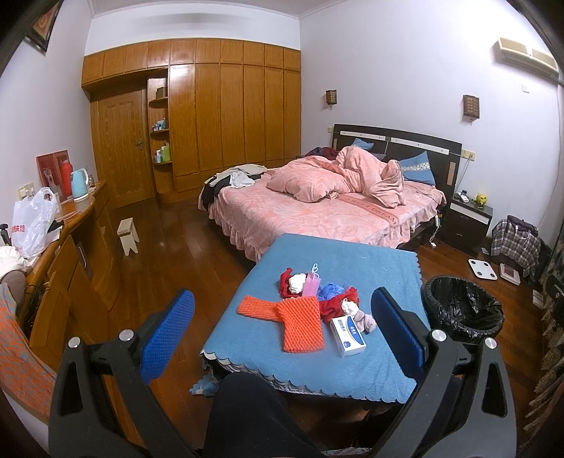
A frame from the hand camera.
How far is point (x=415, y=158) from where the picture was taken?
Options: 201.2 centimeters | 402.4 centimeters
201.2 centimeters
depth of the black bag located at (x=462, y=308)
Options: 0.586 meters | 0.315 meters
0.586 meters
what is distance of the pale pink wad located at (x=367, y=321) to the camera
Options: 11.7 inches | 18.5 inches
18.5 inches
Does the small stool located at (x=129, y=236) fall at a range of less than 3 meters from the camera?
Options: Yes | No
Yes
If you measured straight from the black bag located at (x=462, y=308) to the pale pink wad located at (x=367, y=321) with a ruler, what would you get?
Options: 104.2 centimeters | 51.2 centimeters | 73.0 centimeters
51.2 centimeters
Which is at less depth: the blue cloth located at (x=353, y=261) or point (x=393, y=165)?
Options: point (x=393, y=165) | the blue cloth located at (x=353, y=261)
the blue cloth located at (x=353, y=261)
